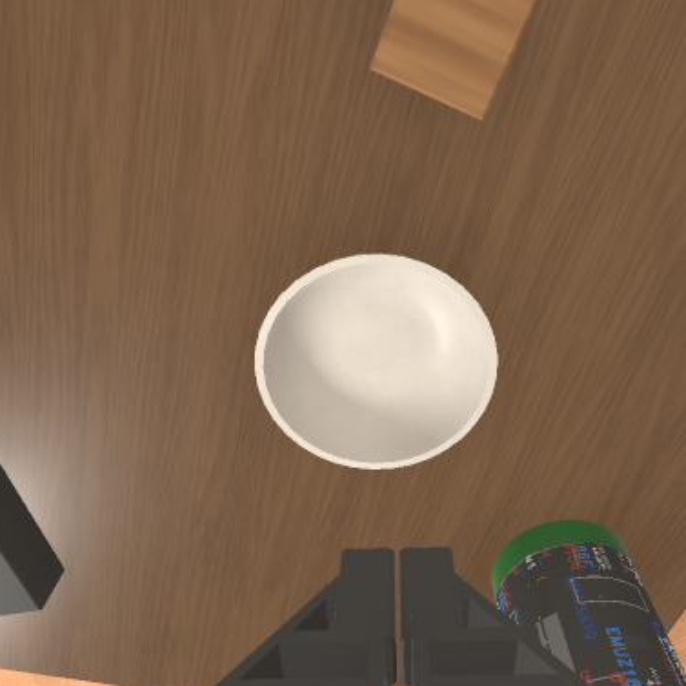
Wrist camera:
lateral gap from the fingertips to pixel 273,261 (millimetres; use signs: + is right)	-44
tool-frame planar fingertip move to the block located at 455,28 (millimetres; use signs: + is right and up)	+17, +82
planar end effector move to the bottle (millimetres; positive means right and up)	+82, -121
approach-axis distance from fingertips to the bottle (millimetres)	86
